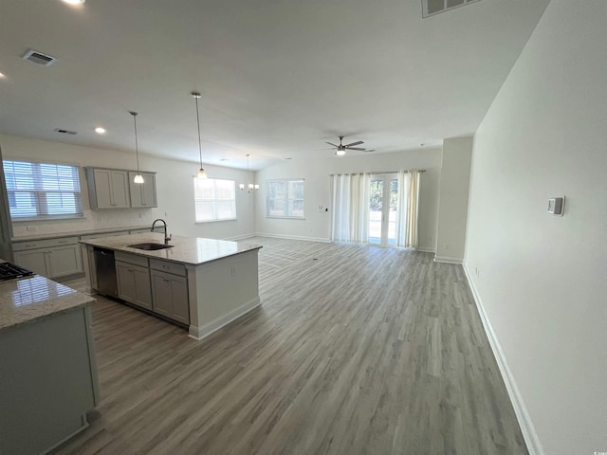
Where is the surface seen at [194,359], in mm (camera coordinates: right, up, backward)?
(-1064, -1296, -2367)

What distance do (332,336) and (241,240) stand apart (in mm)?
6936

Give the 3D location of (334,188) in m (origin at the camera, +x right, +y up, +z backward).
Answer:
(1.05, 1.33, -8.20)

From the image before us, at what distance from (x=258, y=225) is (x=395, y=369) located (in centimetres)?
837

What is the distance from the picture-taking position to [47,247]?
175 inches

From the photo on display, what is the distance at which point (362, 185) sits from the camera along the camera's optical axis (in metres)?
7.71

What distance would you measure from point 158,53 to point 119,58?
0.48 m

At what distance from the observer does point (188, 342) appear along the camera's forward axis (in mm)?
2646

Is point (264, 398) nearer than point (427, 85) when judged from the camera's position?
Yes

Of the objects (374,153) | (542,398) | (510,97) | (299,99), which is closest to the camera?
(542,398)

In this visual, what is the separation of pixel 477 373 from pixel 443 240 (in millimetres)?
4129

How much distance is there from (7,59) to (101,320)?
10.1 ft

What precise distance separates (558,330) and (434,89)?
2.85 meters

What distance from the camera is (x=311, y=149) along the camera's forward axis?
22.1ft

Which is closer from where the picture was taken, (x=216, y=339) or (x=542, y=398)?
(x=542, y=398)

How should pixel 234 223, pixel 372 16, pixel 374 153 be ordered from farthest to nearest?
pixel 234 223, pixel 374 153, pixel 372 16

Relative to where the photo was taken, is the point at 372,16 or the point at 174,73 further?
the point at 174,73

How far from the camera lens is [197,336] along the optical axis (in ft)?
8.90

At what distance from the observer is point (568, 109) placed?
137 cm

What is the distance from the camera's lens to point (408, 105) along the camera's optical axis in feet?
11.6

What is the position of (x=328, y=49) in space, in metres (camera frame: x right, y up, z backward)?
(0.24, 1.66, -2.26)

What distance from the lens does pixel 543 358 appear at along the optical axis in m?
1.48

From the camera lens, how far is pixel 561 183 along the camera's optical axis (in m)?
1.41
